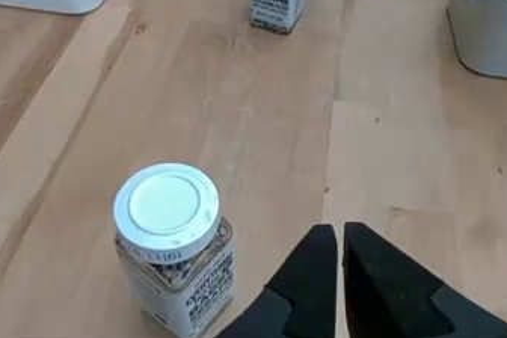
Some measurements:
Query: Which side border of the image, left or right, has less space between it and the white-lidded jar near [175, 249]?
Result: Left.
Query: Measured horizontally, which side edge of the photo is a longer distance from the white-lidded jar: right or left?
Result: Right.
